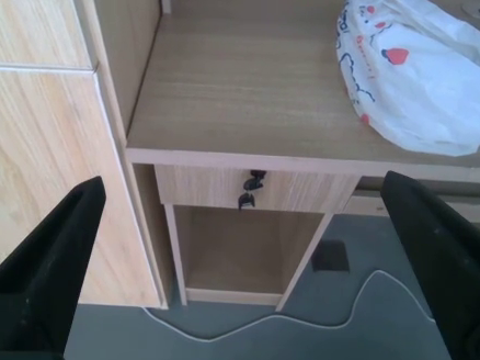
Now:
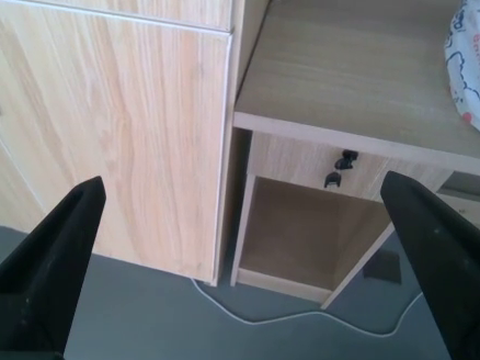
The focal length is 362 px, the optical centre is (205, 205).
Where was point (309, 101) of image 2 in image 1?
[206, 124]
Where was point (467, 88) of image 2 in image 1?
[360, 90]
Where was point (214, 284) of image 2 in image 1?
[165, 308]
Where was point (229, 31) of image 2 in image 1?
[92, 68]
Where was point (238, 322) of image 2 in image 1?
[195, 342]
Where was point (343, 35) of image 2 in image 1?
[238, 45]
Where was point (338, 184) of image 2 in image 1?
[252, 204]
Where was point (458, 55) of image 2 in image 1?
[347, 57]
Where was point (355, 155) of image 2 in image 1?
[262, 174]
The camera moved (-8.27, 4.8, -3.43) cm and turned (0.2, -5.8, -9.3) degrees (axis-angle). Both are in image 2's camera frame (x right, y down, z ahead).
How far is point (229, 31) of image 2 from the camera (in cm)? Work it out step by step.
Match in image 1: (92, 68)
Lens distortion: small
Corrected for the turn = (92, 68) rotated by (-0.2, 5.8, 9.3) degrees = (154, 59)
Parallax in x = 154 - 229 = -75 px
Pixels from centre = 154 - 205 = -51 px
Depth = (focal length · move right - pixels from centre · move ahead) / parallax = (362 · (-8.27) - (-51) · (-3.43)) / (-75) = (-2993.74 - 174.93) / (-75) = -3168.67 / (-75) = 42.2 cm
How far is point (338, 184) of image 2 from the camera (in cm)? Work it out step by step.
Match in image 1: (252, 204)
Lens distortion: small
Corrected for the turn = (252, 204) rotated by (-0.2, 5.8, 9.3) degrees = (289, 216)
Parallax in x = 289 - 338 = -49 px
Pixels from centre = 289 - 205 = 84 px
Depth = (focal length · move right - pixels from centre · move ahead) / parallax = (362 · (-8.27) - 84 · (-3.43)) / (-49) = (-2993.74 - (-288.12)) / (-49) = -2705.62 / (-49) = 55.2 cm
